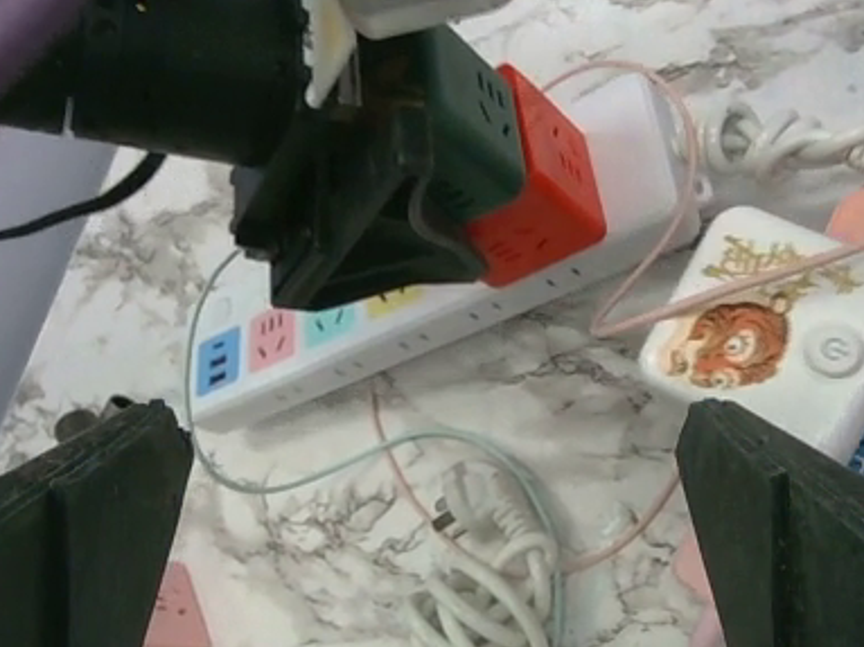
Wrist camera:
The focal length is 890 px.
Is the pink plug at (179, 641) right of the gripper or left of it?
left
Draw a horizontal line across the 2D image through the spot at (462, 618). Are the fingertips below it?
no
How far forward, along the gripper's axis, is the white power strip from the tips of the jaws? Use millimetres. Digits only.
185
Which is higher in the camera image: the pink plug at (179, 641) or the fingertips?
the fingertips
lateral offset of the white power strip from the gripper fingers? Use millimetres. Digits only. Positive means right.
-94
